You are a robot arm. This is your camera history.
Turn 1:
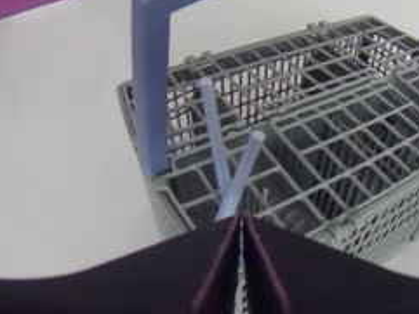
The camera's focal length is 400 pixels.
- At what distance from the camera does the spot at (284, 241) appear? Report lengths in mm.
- About 78 millimeters.
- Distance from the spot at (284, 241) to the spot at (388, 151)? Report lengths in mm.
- The distance is about 134 millimeters.
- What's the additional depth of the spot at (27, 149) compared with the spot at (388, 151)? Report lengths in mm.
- Roughly 190 millimeters farther from the camera.
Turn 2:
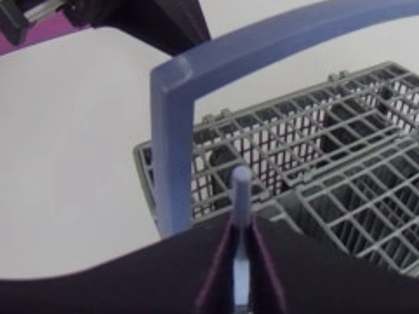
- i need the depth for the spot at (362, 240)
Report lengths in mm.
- The camera is 182 millimeters from the spot at (362, 240).
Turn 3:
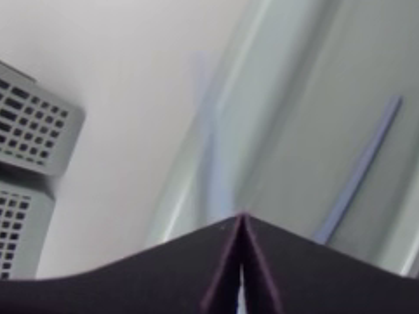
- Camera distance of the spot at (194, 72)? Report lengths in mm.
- Estimated at 223 millimeters.
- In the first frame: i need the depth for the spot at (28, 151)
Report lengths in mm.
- Approximately 376 millimeters.
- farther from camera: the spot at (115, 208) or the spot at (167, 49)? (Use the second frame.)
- The spot at (115, 208) is deeper.
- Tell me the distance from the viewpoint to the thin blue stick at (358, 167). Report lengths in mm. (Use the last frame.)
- I'd estimate 168 millimeters.
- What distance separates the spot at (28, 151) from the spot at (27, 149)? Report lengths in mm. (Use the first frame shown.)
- My estimate is 4 millimeters.
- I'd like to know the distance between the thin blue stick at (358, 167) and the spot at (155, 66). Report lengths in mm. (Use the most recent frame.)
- Somewhere around 135 millimeters.
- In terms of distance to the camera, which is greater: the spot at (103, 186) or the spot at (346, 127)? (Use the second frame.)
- Probably the spot at (103, 186).
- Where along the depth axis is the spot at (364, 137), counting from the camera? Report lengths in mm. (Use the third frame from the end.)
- 202 millimeters.
